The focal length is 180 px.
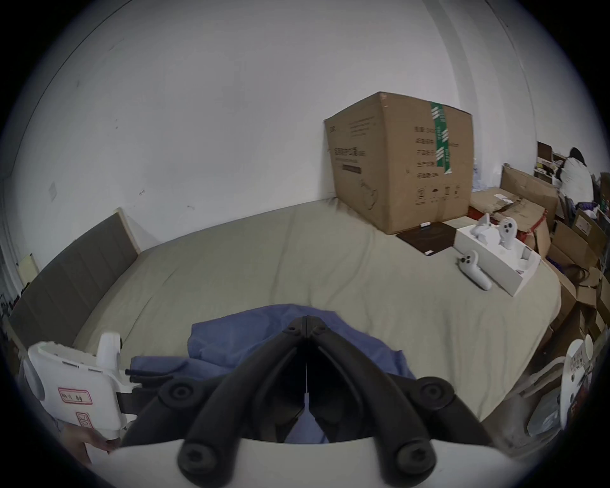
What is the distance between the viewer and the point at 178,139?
76.6 cm

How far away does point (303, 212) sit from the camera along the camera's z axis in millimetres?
951

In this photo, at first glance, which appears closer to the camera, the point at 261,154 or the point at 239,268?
the point at 239,268

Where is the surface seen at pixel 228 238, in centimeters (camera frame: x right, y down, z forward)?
(-36.5, -2.7, 81.1)

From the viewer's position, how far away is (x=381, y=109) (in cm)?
41.6

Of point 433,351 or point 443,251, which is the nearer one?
point 433,351

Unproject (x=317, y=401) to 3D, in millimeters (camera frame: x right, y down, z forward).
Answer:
(7, 88, 76)

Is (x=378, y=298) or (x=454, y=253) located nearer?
(x=378, y=298)

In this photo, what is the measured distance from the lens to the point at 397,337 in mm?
281

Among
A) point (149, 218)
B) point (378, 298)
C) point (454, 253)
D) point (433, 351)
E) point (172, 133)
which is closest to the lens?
point (433, 351)

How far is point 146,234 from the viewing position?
0.96 meters

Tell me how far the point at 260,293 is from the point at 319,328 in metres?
0.39

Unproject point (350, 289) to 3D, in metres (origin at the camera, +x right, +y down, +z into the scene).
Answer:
(0.111, 0.108, 0.417)

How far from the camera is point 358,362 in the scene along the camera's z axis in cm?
6.2

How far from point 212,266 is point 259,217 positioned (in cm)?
46.5

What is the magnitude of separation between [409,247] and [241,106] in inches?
42.00

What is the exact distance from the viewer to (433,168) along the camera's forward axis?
1.678ft

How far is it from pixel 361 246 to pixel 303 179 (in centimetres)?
65.4

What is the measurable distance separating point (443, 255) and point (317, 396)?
0.56m

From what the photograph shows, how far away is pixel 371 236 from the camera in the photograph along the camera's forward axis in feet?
2.01

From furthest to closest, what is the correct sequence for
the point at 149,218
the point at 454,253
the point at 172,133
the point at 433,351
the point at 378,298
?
the point at 149,218, the point at 172,133, the point at 454,253, the point at 378,298, the point at 433,351

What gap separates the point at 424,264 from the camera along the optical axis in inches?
17.07

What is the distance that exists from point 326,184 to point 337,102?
0.54 meters
